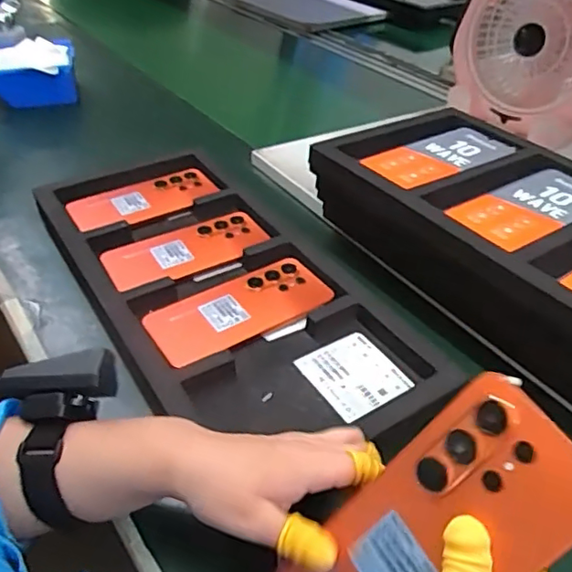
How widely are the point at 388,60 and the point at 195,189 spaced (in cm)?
67.3

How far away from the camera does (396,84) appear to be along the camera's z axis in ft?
3.707

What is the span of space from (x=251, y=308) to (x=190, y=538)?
0.707 feet

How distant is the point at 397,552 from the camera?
0.280 m

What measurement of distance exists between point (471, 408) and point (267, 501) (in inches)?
4.68

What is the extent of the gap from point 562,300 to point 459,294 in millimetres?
95

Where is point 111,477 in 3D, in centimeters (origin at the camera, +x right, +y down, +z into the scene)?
(-10.4, 11.4, 34.0)

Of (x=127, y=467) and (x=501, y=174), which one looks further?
(x=501, y=174)

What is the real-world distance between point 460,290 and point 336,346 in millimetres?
117

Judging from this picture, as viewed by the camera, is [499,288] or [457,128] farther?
[457,128]

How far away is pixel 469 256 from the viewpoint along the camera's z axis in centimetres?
45.6

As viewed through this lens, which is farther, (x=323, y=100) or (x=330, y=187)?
(x=323, y=100)

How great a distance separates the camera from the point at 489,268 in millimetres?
445

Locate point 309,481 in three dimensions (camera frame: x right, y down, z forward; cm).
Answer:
(1.3, 10.8, 31.5)

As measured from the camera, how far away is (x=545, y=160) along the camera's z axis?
597mm

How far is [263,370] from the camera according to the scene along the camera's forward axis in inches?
19.28

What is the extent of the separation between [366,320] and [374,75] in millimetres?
783

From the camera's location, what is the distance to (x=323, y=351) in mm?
503

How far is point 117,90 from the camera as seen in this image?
3.186 feet

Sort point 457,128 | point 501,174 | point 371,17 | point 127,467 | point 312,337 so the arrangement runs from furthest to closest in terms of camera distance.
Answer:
point 371,17 > point 457,128 > point 501,174 > point 312,337 > point 127,467

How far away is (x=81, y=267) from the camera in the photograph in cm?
55.9

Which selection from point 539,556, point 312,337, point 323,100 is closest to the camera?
point 539,556

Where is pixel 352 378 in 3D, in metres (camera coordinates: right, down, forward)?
(0.056, 0.078, 0.480)
